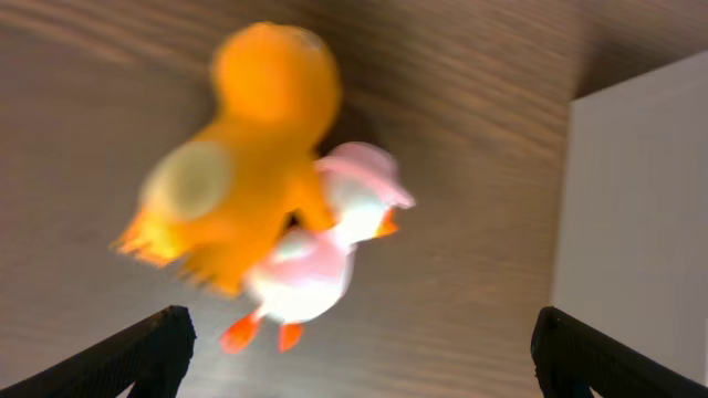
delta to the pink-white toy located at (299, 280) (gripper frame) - 1.1in left; 1.7in down; 2.9in forward
